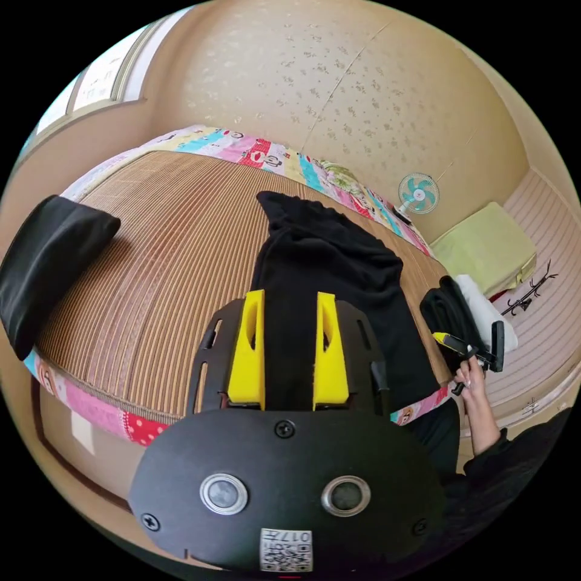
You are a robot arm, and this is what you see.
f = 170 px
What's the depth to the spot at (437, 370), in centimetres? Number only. 40.8
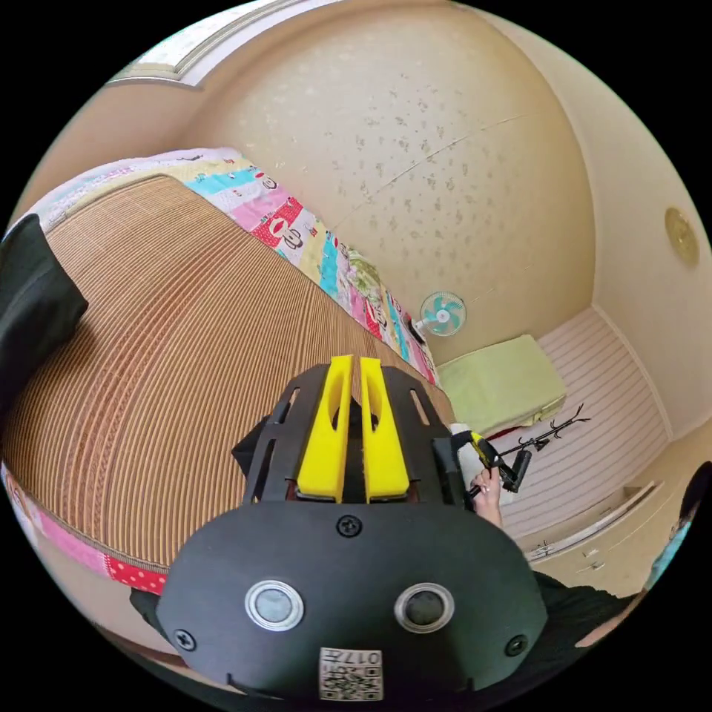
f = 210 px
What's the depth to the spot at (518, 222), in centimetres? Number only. 127.9
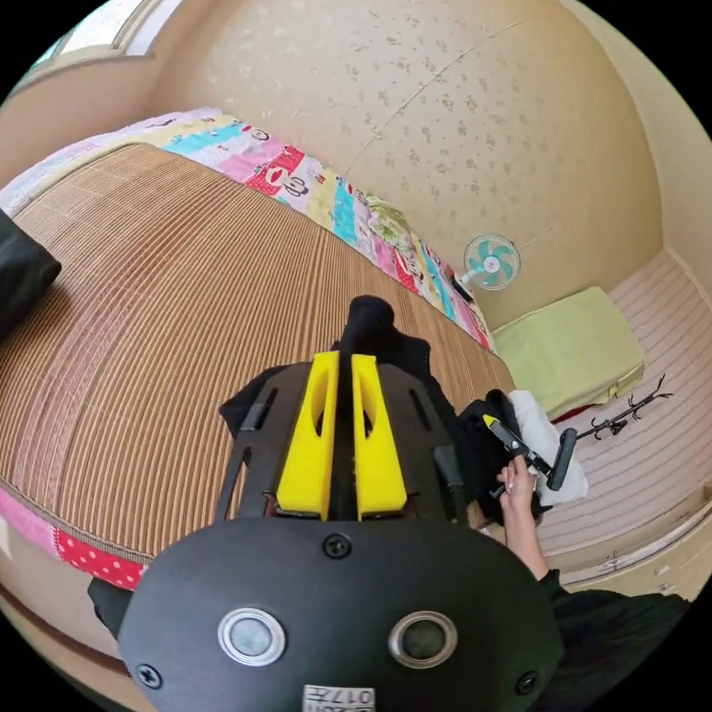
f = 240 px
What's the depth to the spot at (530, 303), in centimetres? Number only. 200.8
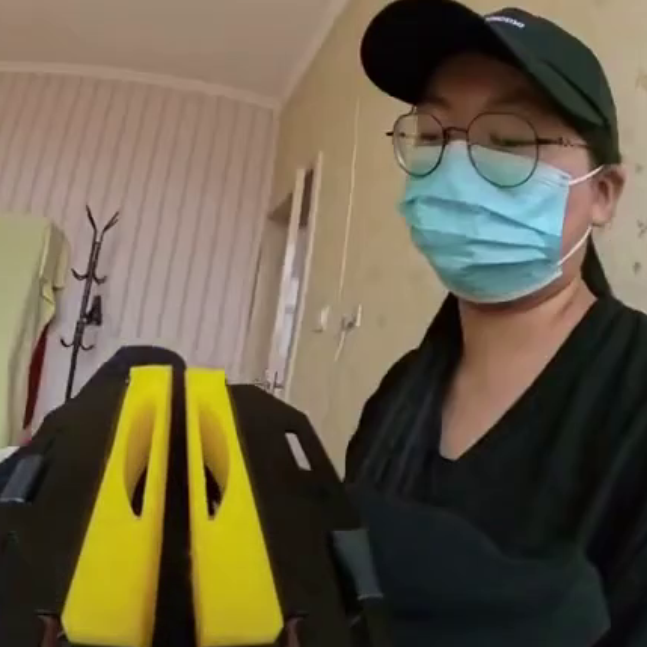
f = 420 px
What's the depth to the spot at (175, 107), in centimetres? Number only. 272.6
